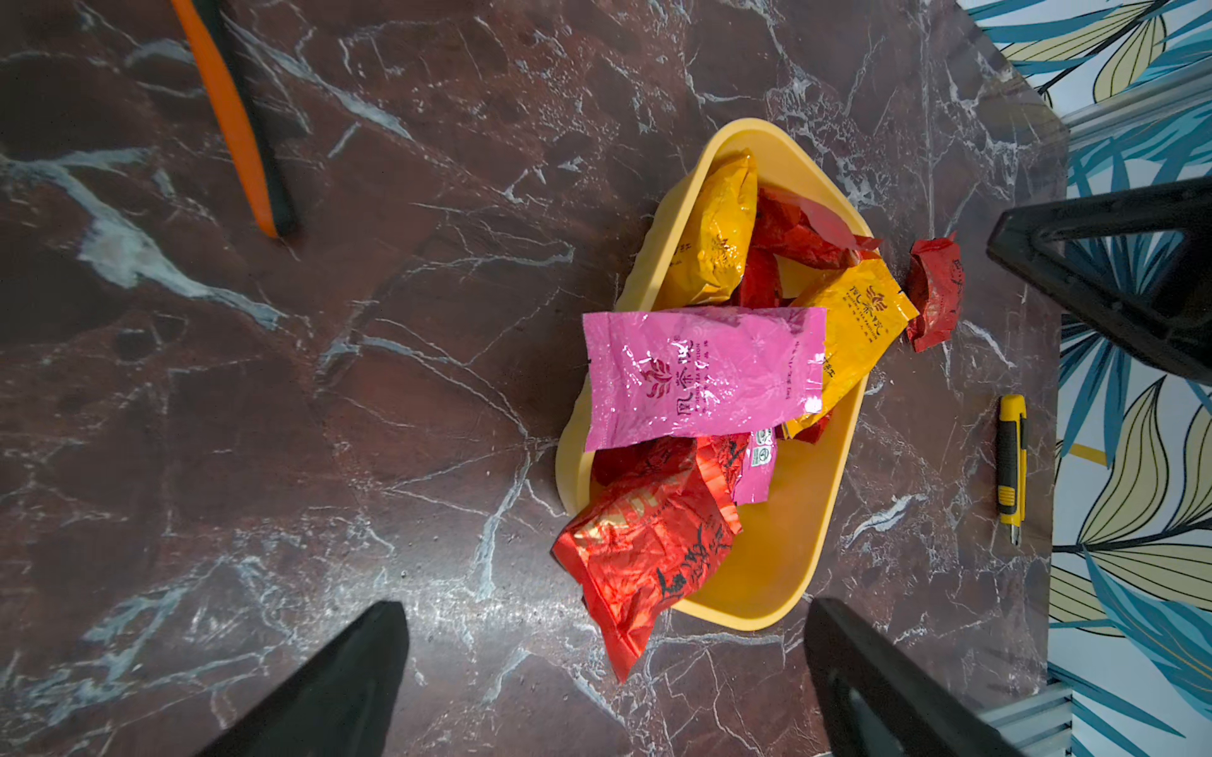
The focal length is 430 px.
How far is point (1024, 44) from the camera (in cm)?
53.5
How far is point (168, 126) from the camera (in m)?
0.173
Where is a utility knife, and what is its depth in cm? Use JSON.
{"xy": [1012, 458], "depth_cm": 47.0}
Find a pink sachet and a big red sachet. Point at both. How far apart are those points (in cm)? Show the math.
Pink sachet: pixel (701, 377), depth: about 17.8 cm
Big red sachet: pixel (650, 551), depth: about 16.5 cm
Difference across the image: about 6.7 cm
Depth difference = 17.8 - 16.5 = 1.3 cm
Straight-line distance = sqrt(difference across the image^2 + depth difference^2) = sqrt(6.7^2 + 1.3^2) = 6.8 cm
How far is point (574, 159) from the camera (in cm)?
25.5
